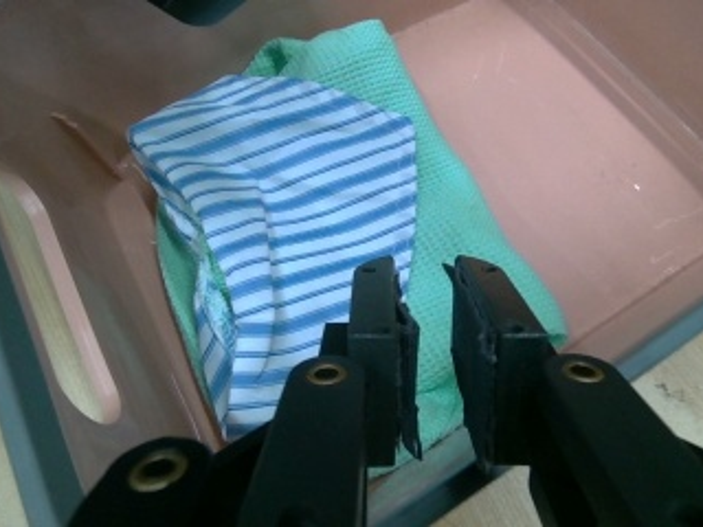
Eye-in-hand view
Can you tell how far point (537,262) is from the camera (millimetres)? around 192 millimetres
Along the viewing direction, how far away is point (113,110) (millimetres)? around 203 millimetres
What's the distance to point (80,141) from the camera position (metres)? around 0.195 metres
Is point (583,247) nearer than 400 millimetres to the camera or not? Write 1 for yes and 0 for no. 1
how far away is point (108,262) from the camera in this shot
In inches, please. around 7.4 inches
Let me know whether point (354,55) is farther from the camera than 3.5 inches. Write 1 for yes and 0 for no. 1
